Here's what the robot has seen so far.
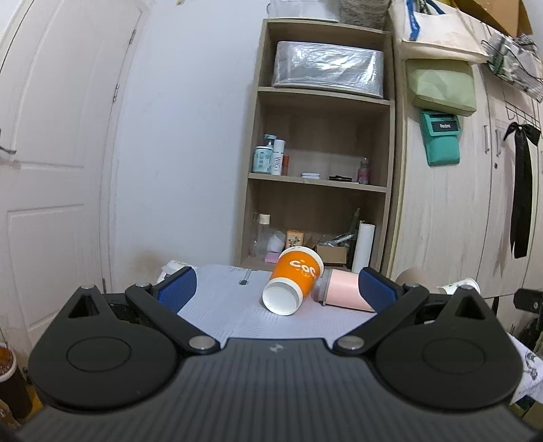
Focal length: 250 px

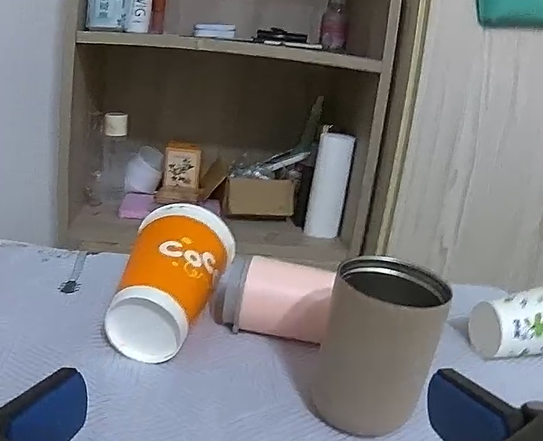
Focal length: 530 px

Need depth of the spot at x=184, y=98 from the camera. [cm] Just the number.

106

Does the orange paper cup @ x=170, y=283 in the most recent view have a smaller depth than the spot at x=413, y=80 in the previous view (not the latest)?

Yes

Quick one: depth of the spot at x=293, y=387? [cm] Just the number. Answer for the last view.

39

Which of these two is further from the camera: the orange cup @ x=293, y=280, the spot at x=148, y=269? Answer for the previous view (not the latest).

spot at x=148, y=269

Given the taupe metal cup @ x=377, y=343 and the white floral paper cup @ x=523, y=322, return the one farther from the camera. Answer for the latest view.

white floral paper cup

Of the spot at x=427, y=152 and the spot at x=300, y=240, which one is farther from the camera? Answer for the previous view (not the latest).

spot at x=300, y=240

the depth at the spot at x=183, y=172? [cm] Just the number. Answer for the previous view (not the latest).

125

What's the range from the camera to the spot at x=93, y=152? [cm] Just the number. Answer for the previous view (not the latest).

107

